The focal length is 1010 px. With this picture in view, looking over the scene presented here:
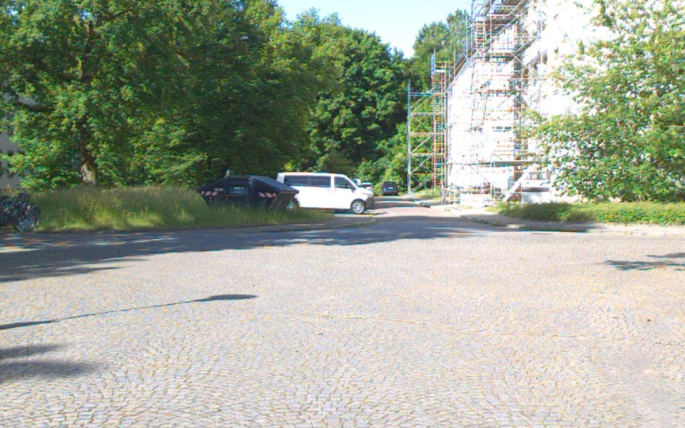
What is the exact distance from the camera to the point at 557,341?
940cm

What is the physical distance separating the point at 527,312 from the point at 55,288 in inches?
273

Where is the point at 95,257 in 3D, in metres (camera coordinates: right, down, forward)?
(-4.91, 0.82, 20.27)

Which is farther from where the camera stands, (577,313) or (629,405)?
(577,313)

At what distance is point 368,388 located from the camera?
24.1 ft

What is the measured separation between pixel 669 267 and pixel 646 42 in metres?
22.1

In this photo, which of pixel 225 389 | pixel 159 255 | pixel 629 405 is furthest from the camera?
pixel 159 255

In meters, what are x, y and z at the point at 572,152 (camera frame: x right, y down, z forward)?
(8.99, -2.30, 39.19)

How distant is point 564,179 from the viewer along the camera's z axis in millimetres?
41446

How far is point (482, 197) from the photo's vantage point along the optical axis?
54820mm

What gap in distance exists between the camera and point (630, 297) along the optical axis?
13.2 metres

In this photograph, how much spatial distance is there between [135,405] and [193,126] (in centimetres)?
5971

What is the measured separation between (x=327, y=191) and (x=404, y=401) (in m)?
43.9

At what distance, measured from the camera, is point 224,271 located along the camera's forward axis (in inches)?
658

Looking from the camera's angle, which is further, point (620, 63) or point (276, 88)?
point (276, 88)

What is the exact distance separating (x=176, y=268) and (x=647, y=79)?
25.5m

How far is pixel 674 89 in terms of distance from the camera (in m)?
36.6

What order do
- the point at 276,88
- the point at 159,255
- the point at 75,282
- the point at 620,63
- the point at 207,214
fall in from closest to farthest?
the point at 75,282, the point at 159,255, the point at 207,214, the point at 620,63, the point at 276,88

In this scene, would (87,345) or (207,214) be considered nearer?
(87,345)

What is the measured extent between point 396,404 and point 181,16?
1816 inches

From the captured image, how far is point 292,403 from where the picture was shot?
6.98 metres

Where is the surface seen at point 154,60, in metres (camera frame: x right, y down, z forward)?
(-10.21, -7.94, 55.09)

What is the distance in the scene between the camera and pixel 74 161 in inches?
2545
